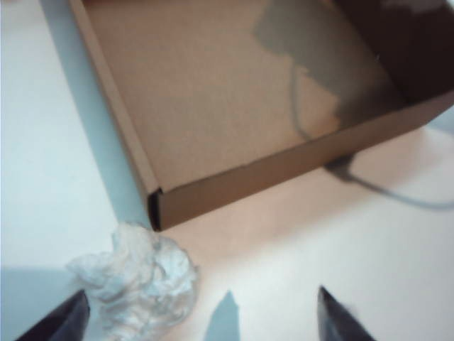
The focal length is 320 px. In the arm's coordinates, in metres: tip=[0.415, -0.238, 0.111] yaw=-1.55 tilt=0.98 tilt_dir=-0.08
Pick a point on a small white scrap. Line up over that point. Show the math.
Small white scrap: at (142, 282)
Going straight down, the gripper lands at: (193, 311)
Offset right in the picture ≈ -0.022 m
Offset up in the picture ≈ 0.011 m
Picture right, in the arm's axes = (cos(yaw), sin(yaw)) = (cos(-1.55), sin(-1.55)) = (0.021, -1.000)
Picture up, in the arm's axes = (-sin(yaw), cos(yaw)) = (1.000, 0.021)
Move = offset right · picture right + offset up · picture up = -0.022 · (0.021, -1.000) + 0.011 · (1.000, 0.021) = (0.011, 0.022) m
Target = tip + move = (0.415, -0.238) + (0.011, 0.022) = (0.426, -0.216) m
Length of the move = √(0.011² + 0.022²) = 0.025 m
Lined up before the move (within 0.02 m)? 0.025 ≥ 0.02, so no
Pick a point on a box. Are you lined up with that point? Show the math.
Box: at (234, 96)
Going straight down, the gripper lands at: (193, 311)
Offset right in the picture ≈ 0.018 m
Offset up in the picture ≈ 0.130 m
Picture right, in the arm's axes = (cos(yaw), sin(yaw)) = (cos(-1.55), sin(-1.55)) = (0.021, -1.000)
Picture up, in the arm's axes = (-sin(yaw), cos(yaw)) = (1.000, 0.021)
Move = offset right · picture right + offset up · picture up = 0.018 · (0.021, -1.000) + 0.130 · (1.000, 0.021) = (0.130, -0.015) m
Target = tip + move = (0.415, -0.238) + (0.130, -0.015) = (0.545, -0.253) m
Length of the move = √(0.130² + (-0.015)²) = 0.131 m
Lined up (within 0.02 m)? 0.131 ≥ 0.02, so no
